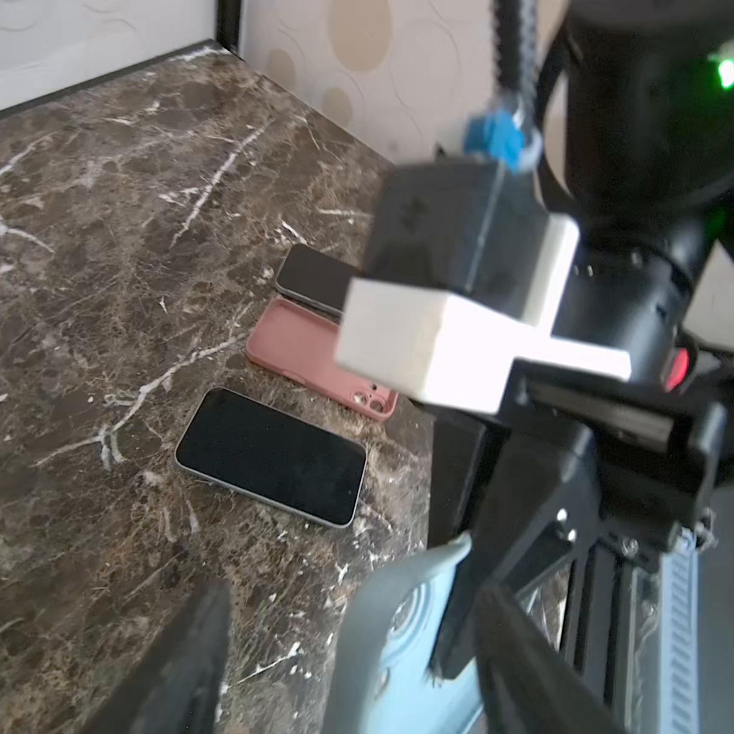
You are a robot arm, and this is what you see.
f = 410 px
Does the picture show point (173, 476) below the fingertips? No.
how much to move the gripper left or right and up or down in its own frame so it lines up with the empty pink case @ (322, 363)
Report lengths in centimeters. It's 2.7 centimeters left and 8.7 centimeters down in the gripper's frame.
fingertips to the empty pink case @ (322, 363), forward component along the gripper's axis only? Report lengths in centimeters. I'd say 29.0 centimeters.
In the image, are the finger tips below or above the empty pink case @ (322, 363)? The finger tips appear below the empty pink case @ (322, 363) in the image.
